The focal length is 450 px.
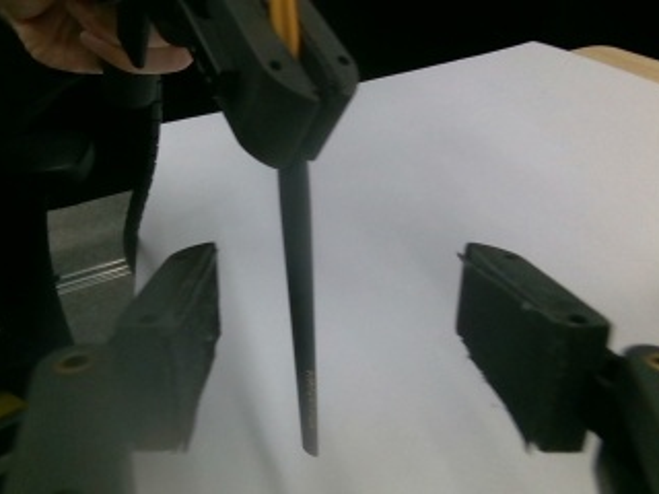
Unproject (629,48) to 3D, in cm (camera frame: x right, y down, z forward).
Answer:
(68.2, -45.4, 106.1)

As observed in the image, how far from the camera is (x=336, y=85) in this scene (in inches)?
3.75

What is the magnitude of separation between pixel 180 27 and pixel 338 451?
0.18 meters

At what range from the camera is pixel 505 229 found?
30.8 cm

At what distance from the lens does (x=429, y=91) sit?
495 mm

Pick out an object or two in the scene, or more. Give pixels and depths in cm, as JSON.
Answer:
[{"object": "long black handle", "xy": [297, 309], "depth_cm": 13.1}]

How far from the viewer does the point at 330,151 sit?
0.42 meters

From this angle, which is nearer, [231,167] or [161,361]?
[161,361]

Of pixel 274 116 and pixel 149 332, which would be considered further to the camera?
pixel 274 116

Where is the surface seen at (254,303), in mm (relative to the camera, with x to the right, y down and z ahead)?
(-47, 35, 276)

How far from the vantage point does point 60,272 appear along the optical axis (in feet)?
4.55

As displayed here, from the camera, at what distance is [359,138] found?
1.400 ft

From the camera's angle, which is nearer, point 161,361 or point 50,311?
point 161,361

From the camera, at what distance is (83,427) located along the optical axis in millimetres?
52

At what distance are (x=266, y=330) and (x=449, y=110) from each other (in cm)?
31.1

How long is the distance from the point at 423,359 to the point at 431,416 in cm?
3.2

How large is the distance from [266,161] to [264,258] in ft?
0.67

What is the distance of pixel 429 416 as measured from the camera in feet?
0.69
